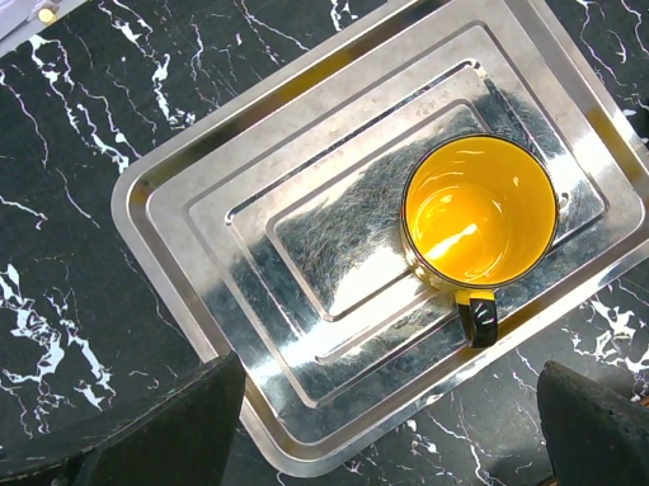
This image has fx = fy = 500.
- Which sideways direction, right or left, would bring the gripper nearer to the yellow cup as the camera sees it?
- Right.
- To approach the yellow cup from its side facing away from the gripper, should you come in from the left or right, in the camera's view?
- Right.
